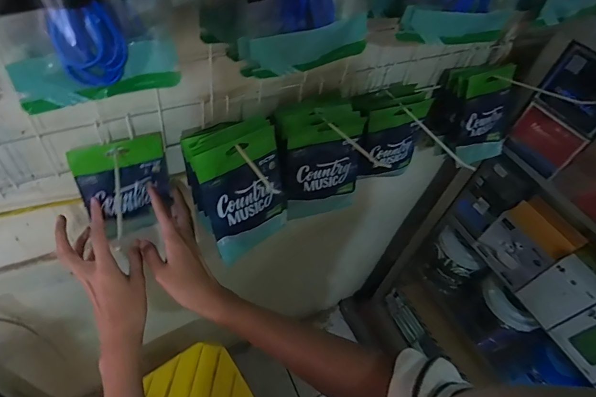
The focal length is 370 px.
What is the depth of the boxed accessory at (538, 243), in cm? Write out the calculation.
Opposite edges: (488, 266), (563, 217)
Actual size ≈ 16.6 cm
Apparent size = √((563 - 488)² + (266 - 217)²) = 90 px
Distance = focal length · actual size / apparent size = 370 · 16.6 / 90 = 68.2 cm
